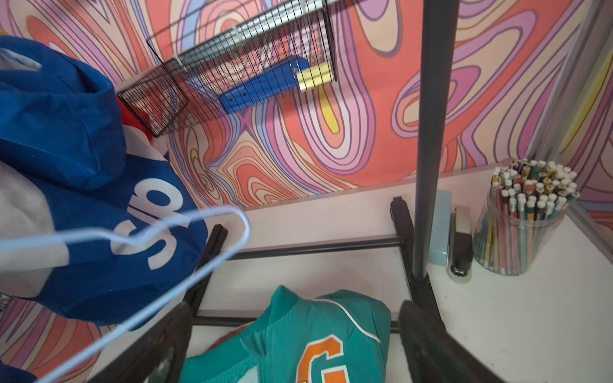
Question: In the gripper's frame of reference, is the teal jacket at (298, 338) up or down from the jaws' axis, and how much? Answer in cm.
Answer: down: 16.9

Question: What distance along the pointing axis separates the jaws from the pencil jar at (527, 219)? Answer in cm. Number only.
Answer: 19.5

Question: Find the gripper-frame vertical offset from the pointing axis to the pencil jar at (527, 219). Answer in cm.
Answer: down: 8.0

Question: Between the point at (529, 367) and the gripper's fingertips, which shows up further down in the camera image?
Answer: The point at (529, 367)

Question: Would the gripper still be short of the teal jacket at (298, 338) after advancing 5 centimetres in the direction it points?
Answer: Yes

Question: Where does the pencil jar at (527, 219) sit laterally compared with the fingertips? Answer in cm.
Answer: right: 32.5

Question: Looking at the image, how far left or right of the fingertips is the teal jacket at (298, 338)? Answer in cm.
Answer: right: 0.2

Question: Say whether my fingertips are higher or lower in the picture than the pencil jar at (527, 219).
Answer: Lower

